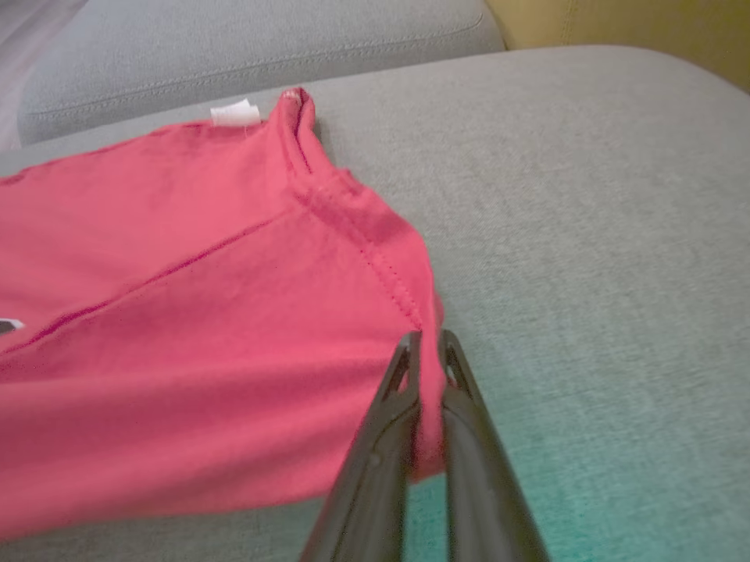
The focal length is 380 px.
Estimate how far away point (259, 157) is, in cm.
20.1
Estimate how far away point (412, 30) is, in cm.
38.9
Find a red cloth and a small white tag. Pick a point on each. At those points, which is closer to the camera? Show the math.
Red cloth: pixel (208, 274), depth ≈ 13.8 cm
Small white tag: pixel (240, 114), depth ≈ 22.6 cm
Compare the depths: 13.8 < 22.6
Closer to the camera: red cloth
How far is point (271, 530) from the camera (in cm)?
10.7
